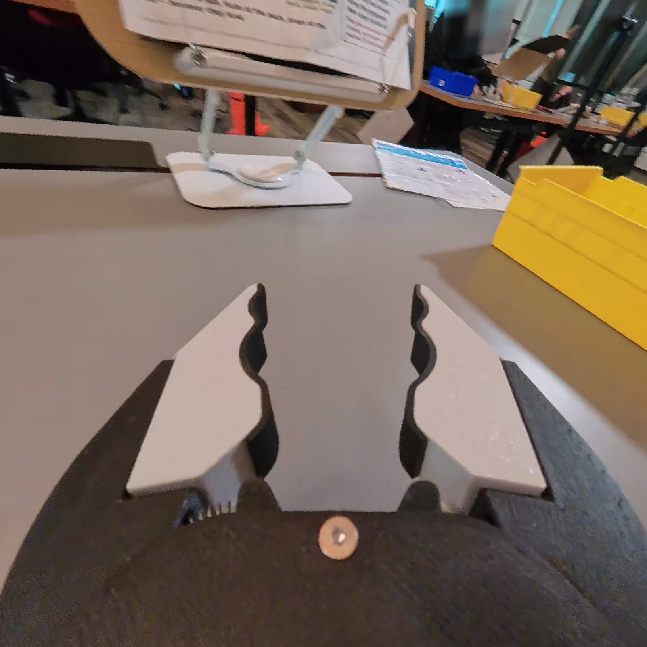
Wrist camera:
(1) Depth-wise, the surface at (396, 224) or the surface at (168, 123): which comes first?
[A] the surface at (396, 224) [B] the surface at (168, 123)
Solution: A
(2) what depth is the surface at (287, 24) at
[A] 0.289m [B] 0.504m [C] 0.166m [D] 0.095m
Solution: A
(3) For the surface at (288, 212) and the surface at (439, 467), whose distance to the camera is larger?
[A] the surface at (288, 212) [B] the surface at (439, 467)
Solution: A
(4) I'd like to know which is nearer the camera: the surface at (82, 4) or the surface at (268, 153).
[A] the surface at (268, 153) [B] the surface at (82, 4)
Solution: B
